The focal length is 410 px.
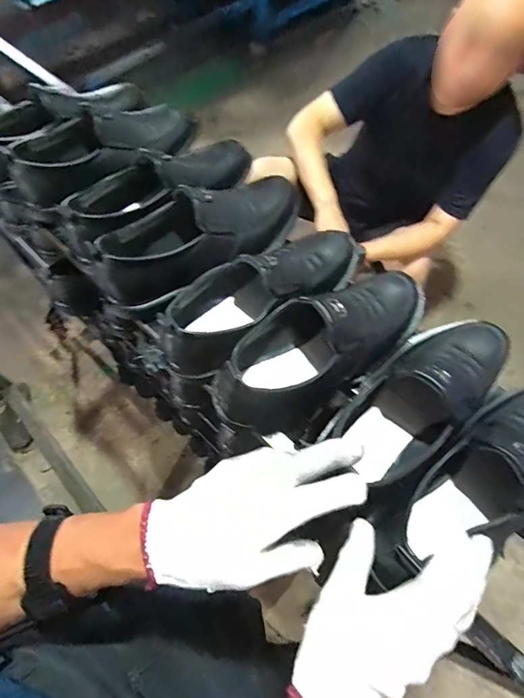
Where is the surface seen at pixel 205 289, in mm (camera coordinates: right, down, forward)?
(-65, -69, 466)

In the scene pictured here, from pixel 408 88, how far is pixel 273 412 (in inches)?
38.94

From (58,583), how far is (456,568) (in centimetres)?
31.1

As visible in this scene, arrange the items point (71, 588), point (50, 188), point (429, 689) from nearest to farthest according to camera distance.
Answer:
point (71, 588) < point (50, 188) < point (429, 689)

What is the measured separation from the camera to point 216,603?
1.793 ft

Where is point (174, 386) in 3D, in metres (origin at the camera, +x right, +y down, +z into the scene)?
(-0.139, 0.060, 0.646)

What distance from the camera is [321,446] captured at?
0.334 metres

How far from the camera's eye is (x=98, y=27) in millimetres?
2016

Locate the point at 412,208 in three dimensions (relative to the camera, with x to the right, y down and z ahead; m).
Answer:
(0.437, -0.410, 1.180)

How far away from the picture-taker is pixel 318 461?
1.072 ft

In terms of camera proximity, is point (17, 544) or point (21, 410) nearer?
point (17, 544)

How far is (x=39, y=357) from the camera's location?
5.574ft

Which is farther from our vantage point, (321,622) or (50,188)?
(50,188)

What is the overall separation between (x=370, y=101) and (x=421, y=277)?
0.501m

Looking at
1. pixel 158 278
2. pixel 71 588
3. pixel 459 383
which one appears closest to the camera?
pixel 71 588

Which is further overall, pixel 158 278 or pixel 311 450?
pixel 158 278

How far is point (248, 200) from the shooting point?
55.5 cm

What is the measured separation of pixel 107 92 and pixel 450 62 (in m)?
0.745

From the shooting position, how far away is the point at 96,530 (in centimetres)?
33.7

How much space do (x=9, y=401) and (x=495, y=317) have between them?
2.104 metres

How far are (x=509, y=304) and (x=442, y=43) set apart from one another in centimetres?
131.7

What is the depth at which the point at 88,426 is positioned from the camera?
1.524 metres

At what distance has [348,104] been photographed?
109.6 centimetres
